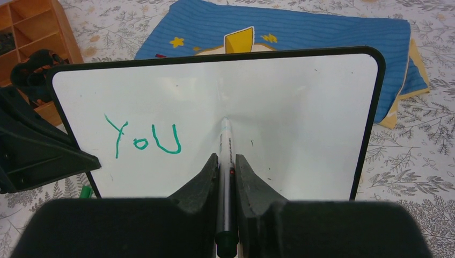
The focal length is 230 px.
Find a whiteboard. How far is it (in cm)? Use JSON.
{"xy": [293, 100], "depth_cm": 20.5}
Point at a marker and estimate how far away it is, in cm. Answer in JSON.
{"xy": [226, 236], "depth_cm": 8.5}
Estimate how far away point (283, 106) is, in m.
0.208
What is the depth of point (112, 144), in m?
0.242
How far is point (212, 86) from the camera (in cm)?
20.5
